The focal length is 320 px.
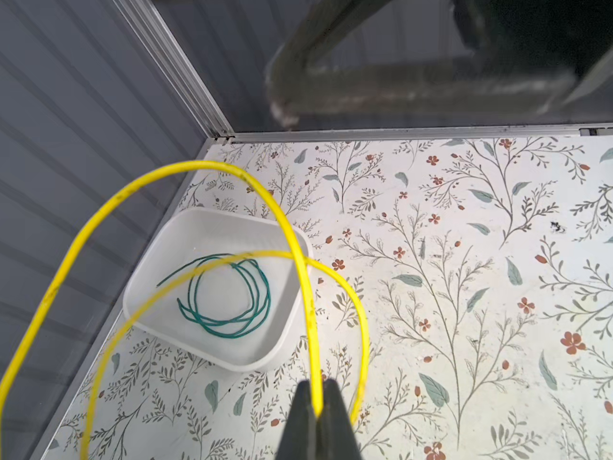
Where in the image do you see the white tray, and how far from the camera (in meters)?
(159,275), 0.457 meters

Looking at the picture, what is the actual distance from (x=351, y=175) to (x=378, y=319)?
8.28 inches

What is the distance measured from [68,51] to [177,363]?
422 millimetres

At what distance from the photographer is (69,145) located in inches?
18.02

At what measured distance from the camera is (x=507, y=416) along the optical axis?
293mm

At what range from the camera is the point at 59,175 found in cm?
45.0

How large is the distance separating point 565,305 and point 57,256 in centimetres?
62.2

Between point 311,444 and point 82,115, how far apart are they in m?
0.548

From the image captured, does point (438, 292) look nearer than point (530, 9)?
No

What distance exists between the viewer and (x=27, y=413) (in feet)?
1.475

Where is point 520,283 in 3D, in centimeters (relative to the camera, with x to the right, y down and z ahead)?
(23.0, 5.3, 34.1)

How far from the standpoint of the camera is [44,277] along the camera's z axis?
0.449m

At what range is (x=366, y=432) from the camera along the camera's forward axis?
324 millimetres

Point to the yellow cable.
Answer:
[198,165]

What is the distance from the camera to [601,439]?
0.872 feet

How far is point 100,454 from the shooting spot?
15.94 inches

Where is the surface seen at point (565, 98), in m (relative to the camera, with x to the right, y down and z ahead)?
(0.067, -0.032, 0.080)

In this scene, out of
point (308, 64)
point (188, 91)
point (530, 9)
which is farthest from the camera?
point (188, 91)

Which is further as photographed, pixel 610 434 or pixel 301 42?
pixel 610 434
